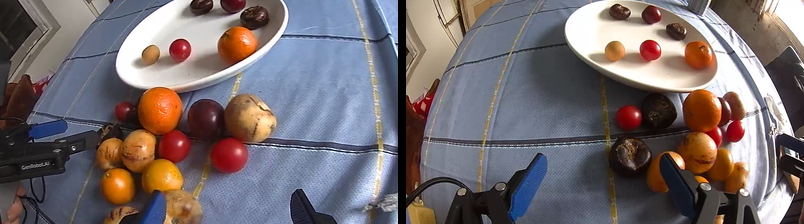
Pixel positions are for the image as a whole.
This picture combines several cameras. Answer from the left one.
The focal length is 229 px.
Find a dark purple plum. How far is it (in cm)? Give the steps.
Location: (207, 119)
Edge pixels: (203, 99), (207, 142)
Size in the image = √((207 − 203)² + (142 − 99)²) = 43 px
Real size ≈ 4.1 cm
Depth = focal length × real size / size in the image = 229 × 4.1 / 43 = 21.8 cm
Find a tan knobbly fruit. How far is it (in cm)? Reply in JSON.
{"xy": [249, 117], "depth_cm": 18.5}
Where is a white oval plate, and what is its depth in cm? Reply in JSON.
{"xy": [139, 67], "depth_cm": 31.4}
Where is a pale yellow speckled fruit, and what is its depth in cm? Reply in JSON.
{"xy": [182, 218], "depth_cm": 16.6}
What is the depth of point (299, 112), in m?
0.219
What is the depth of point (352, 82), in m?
0.219
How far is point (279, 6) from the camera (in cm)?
27.8
